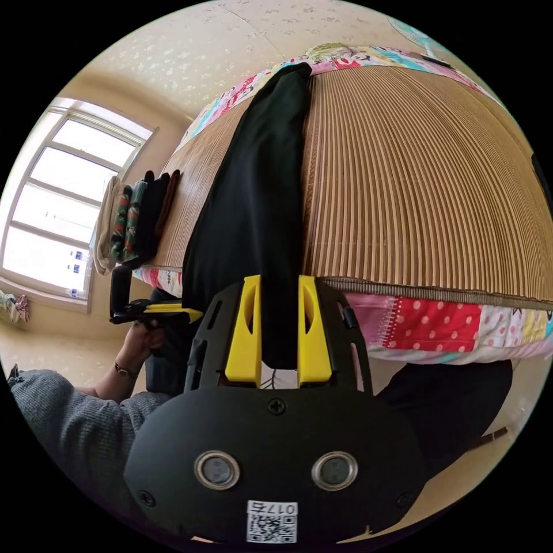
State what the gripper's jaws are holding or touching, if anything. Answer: The gripper's jaws are at the end of a long piece of black fabric, which appears to be between them.
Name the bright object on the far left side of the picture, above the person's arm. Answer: a window
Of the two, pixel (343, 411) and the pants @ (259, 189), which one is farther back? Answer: The pants @ (259, 189).
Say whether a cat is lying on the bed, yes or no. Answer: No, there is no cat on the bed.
